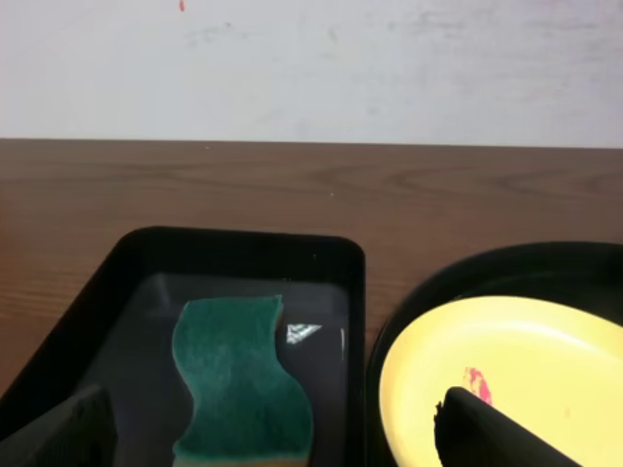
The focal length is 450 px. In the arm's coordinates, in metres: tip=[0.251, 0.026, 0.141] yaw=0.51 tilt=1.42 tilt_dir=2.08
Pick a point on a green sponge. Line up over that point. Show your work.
Green sponge: at (242, 445)
Where the gripper would land: below the picture
Gap right in the picture ≈ -0.017 m
Gap up in the picture ≈ 0.067 m
Picture right, in the arm's axes = (cos(yaw), sin(yaw)) = (cos(0.51), sin(0.51)) = (0.873, 0.488)
Picture up, in the arm's axes = (-sin(yaw), cos(yaw)) = (-0.488, 0.873)
Move = gap right · picture right + gap up · picture up = -0.017 · (0.873, 0.488) + 0.067 · (-0.488, 0.873) = (-0.048, 0.050) m
New position = tip + move = (0.251, 0.026) + (-0.048, 0.050) = (0.203, 0.076) m
Length of the move = √((-0.048)² + 0.050²) = 0.069 m
Lined up before moving (within 0.02 m)? 0.069 ≥ 0.02, so no
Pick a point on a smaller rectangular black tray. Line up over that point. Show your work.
Smaller rectangular black tray: at (168, 266)
Where the gripper would land: below the picture
Gap right in the picture ≈ -0.090 m
Gap up in the picture ≈ 0.241 m
Picture right, in the arm's axes = (cos(yaw), sin(yaw)) = (cos(0.51), sin(0.51)) = (0.873, 0.488)
Picture up, in the arm's axes = (-sin(yaw), cos(yaw)) = (-0.488, 0.873)
Move = gap right · picture right + gap up · picture up = -0.090 · (0.873, 0.488) + 0.241 · (-0.488, 0.873) = (-0.196, 0.166) m
New position = tip + move = (0.251, 0.026) + (-0.196, 0.166) = (0.055, 0.192) m
Length of the move = √((-0.196)² + 0.166²) = 0.257 m
Lined up before moving (within 0.02 m)? 0.257 ≥ 0.02, so no
